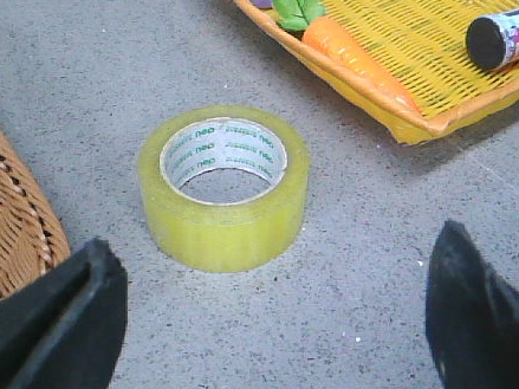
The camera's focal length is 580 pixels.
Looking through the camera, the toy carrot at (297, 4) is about 524 millimeters away.
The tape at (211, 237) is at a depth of 345 millimeters.
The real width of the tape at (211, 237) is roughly 101 millimeters.
